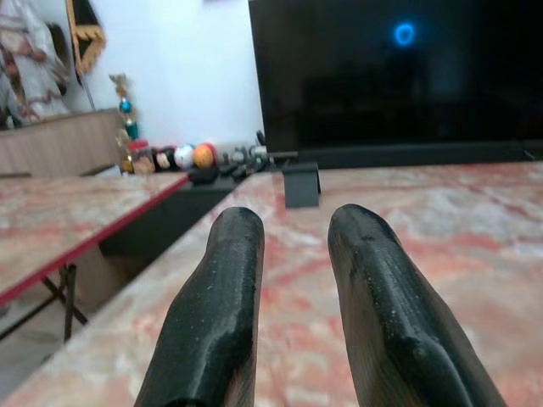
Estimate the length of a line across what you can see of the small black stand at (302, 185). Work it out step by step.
Physical size ~ 6.6 cm
Opposite edges: (284, 187), (319, 184)
Size in the image = sqrt((319 - 284)**2 + (187 - 184)**2) = 35 px
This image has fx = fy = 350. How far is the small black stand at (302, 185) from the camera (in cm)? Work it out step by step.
Distance = focal length * physical size / size in the image = 350 * 6.6 / 35 = 66.0 cm
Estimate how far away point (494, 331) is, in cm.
31.6
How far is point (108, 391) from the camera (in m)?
0.31
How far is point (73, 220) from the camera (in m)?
0.77
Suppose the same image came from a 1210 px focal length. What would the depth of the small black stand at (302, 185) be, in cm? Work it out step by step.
Distance = focal length * physical size / size in the image = 1210 * 6.6 / 35 = 228.2 cm
